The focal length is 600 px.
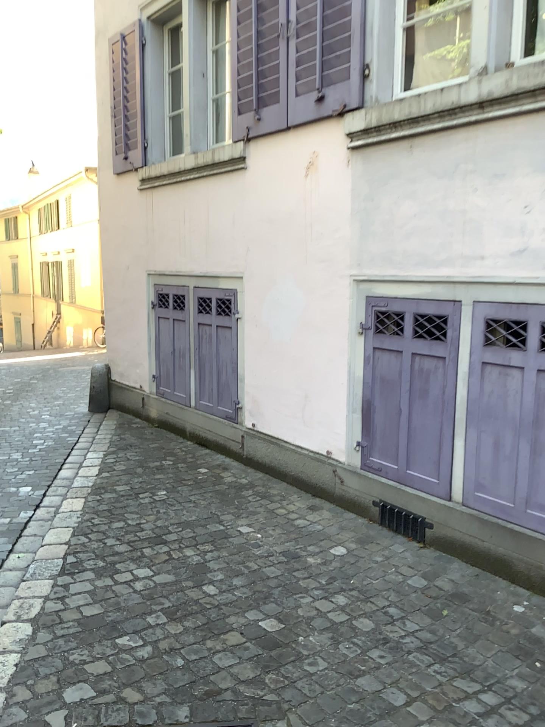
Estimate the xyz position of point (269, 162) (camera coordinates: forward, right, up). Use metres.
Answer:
(4.48, -0.03, 1.48)

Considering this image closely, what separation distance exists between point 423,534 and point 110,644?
196cm

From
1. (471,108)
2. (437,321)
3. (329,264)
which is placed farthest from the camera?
(329,264)

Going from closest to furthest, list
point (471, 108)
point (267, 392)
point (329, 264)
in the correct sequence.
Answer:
point (471, 108) → point (329, 264) → point (267, 392)

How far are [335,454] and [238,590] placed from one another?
58.7 inches

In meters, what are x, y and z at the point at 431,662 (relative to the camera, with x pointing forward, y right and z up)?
(2.47, 0.65, -1.23)

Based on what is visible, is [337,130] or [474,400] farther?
[337,130]

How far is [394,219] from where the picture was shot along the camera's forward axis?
3594 millimetres

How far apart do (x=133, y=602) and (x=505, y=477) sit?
6.48ft

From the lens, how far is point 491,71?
3082mm

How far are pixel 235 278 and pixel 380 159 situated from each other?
1.70 m

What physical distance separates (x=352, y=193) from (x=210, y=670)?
9.22 feet

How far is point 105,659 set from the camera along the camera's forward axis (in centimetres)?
230

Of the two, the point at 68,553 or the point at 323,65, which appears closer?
the point at 68,553

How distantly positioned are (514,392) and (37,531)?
277cm

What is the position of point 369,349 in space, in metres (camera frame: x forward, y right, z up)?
(3.89, 0.62, 0.08)

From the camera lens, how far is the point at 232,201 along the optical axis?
16.1 feet

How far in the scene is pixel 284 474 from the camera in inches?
181

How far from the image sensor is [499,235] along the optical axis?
307 centimetres

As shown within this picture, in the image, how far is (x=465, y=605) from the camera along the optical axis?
293cm

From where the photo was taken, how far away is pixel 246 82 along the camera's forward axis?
4574mm

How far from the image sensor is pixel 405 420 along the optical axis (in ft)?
12.2

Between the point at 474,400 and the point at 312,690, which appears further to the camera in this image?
the point at 474,400
